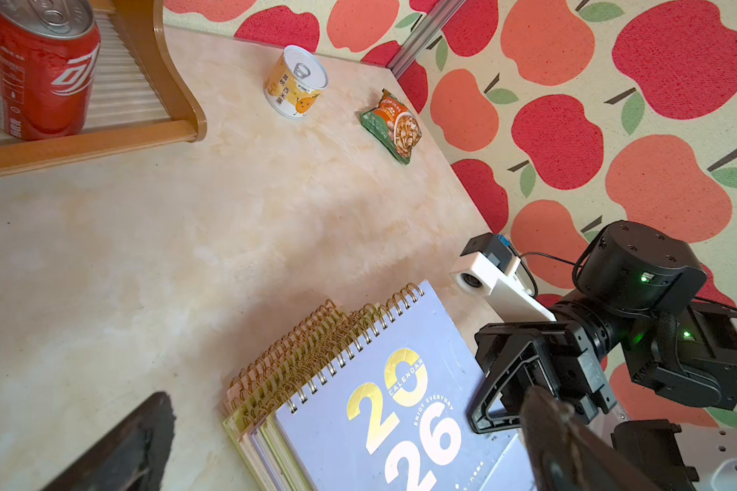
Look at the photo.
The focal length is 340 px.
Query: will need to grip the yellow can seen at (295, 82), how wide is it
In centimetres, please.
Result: I'd estimate 7.2 cm.
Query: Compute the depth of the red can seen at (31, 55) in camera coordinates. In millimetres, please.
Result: Maybe 213 mm.
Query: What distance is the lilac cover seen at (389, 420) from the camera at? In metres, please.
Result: Estimated at 0.244 m.
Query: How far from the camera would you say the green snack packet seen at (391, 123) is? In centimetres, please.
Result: About 63.0 cm from the camera.
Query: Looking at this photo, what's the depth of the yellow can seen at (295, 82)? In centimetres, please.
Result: 46.5 cm, roughly.
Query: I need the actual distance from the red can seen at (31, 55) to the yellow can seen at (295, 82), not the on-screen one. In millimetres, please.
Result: Roughly 292 mm in a straight line.
